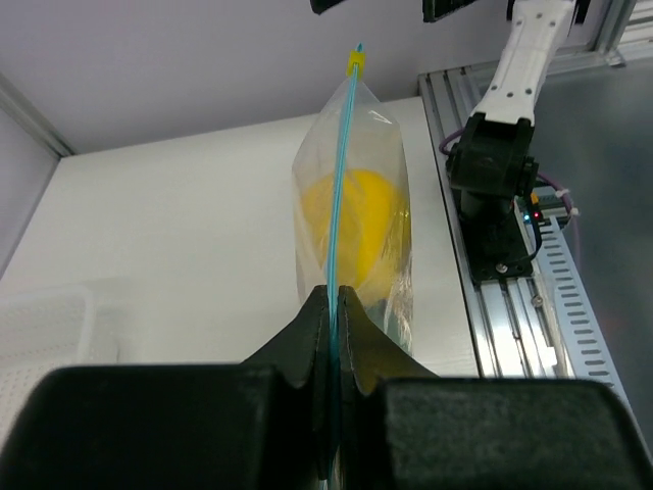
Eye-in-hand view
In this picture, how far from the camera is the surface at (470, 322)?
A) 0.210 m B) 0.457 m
B

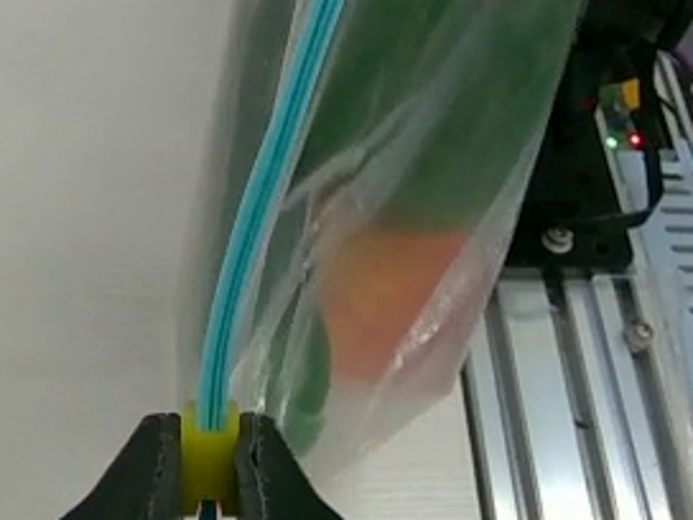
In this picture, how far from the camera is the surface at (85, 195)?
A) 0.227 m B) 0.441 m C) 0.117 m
B

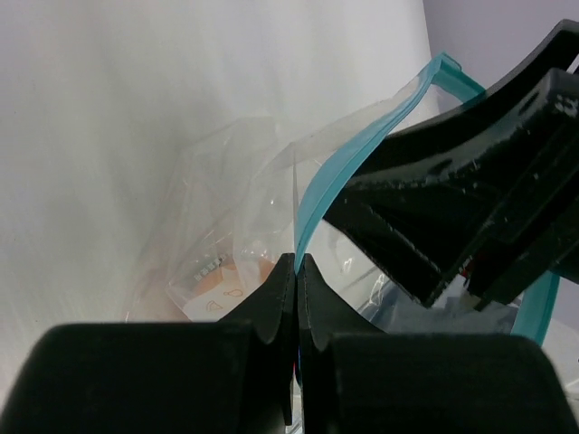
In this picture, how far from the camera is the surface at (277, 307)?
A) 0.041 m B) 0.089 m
B

